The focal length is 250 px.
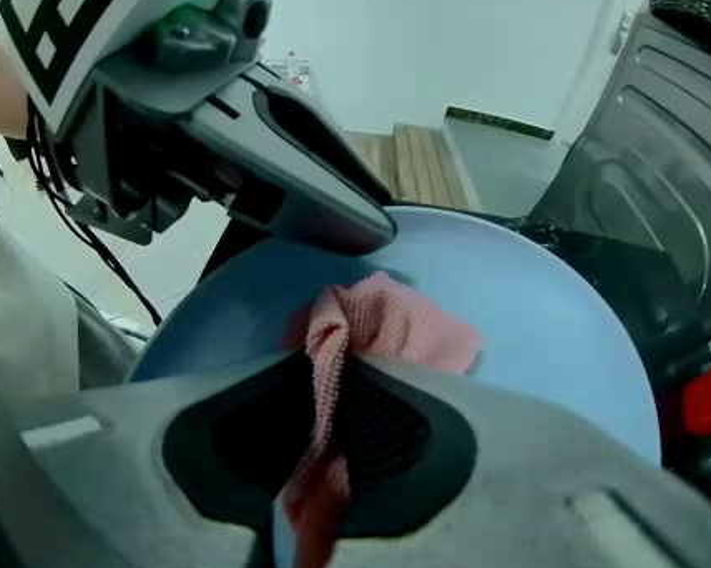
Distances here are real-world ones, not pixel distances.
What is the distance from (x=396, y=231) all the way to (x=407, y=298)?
0.04 meters

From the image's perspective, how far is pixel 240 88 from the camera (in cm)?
7.2

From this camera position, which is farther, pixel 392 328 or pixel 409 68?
pixel 409 68

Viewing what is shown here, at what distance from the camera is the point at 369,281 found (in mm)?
131

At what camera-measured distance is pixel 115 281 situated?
1.04m

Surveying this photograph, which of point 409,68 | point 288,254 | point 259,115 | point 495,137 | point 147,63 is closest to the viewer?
point 147,63

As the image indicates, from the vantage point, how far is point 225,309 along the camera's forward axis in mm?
110

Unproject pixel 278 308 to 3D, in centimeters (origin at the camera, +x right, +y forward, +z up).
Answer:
(-4.0, 12.9, -1.3)

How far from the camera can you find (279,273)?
0.403ft

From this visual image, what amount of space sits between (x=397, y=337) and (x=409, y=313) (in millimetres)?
14

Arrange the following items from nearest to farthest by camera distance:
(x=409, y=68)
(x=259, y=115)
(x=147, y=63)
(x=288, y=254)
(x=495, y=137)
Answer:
(x=147, y=63) → (x=259, y=115) → (x=288, y=254) → (x=409, y=68) → (x=495, y=137)

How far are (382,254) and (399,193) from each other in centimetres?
118.0

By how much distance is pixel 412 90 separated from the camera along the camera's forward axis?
1.35 meters

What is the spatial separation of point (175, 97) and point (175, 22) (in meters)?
0.03

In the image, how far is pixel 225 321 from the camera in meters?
0.11

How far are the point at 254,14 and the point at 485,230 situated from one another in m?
0.16

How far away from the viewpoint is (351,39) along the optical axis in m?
1.06

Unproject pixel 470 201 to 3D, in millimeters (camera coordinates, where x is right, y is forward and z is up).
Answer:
(564, 1115, 374)

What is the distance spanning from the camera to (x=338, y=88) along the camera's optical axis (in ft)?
4.47

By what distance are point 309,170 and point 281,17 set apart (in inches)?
70.51

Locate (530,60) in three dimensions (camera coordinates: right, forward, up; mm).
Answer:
(1215, 1060, 1361)

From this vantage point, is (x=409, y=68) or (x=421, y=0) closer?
(x=421, y=0)

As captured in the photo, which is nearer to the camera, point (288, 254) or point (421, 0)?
point (288, 254)
